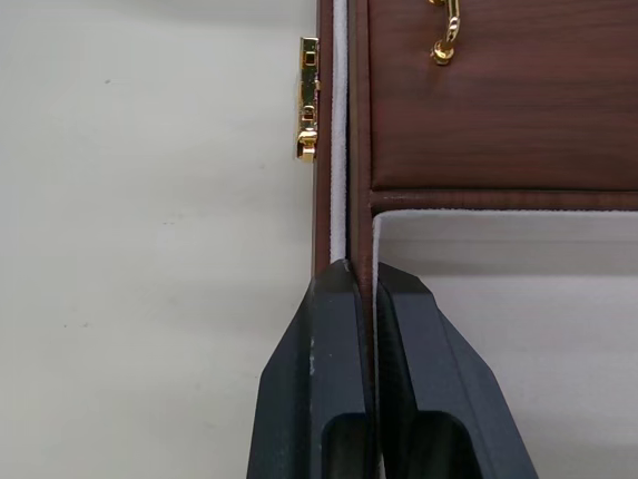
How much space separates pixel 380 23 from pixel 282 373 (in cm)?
7.9

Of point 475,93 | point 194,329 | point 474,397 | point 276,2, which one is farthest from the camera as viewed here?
point 276,2

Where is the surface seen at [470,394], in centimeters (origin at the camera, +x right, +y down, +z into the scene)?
(2.1, 2.2, 6.0)

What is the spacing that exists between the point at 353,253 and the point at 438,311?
2.2 centimetres

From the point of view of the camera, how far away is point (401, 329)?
0.07 metres

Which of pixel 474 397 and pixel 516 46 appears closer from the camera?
pixel 474 397

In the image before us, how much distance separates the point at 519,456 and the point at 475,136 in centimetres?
6.0

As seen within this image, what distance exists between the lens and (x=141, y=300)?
0.16 meters

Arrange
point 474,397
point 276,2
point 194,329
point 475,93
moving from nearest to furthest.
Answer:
point 474,397 < point 475,93 < point 194,329 < point 276,2

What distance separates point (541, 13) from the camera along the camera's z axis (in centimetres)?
9.8

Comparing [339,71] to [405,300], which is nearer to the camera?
[405,300]

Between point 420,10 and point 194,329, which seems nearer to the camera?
point 420,10

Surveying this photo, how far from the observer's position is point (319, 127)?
116mm

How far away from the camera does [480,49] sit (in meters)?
0.10

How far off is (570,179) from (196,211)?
0.13 metres

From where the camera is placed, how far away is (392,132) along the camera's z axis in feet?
0.29

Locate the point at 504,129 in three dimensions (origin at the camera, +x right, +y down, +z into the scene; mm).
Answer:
(39, -23, 89)

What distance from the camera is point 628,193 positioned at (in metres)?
0.09

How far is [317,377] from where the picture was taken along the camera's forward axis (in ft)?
0.20

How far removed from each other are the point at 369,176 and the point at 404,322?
3.0cm

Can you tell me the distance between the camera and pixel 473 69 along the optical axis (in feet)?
0.31

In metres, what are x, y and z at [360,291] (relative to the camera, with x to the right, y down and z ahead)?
(0.008, 0.010, 0.082)

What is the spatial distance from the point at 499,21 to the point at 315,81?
1.90 inches
